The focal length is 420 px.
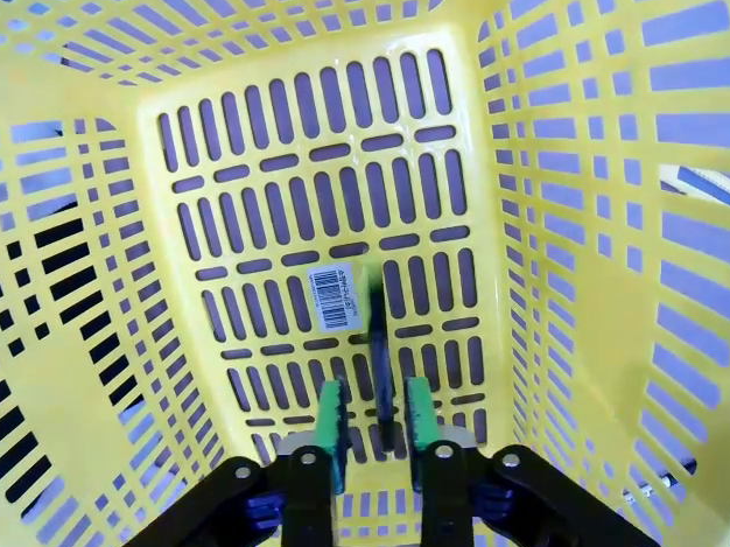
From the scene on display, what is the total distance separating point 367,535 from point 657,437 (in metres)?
0.200

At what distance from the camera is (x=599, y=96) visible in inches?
3.95

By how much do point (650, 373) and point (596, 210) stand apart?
0.173 feet

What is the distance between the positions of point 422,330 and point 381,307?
0.103 feet

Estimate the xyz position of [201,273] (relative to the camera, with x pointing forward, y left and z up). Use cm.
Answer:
(23.9, 9.8, 0.0)

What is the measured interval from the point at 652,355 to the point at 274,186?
0.629 ft

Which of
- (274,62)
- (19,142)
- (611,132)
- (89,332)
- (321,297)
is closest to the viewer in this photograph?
(611,132)

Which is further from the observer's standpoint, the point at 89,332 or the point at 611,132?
the point at 89,332

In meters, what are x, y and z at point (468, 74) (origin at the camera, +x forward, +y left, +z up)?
(0.194, -0.053, 0.102)

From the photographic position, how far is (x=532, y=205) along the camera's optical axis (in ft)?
0.547

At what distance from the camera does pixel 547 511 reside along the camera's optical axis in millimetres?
76

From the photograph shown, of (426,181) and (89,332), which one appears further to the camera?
(426,181)

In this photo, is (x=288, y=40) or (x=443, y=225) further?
(x=443, y=225)

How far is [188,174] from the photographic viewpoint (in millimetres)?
219

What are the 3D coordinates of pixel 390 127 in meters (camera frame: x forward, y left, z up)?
(0.207, -0.013, 0.075)

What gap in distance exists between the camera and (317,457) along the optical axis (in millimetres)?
99

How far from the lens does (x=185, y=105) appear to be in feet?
0.681

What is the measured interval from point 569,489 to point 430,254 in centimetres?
15.9

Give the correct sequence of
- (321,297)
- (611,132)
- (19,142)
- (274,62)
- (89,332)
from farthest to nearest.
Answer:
(321,297) > (274,62) > (89,332) > (19,142) > (611,132)

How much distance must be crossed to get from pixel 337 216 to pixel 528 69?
123 millimetres

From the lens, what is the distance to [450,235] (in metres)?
0.224

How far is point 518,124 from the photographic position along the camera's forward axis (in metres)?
0.161

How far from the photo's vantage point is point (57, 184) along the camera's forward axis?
15.3 cm
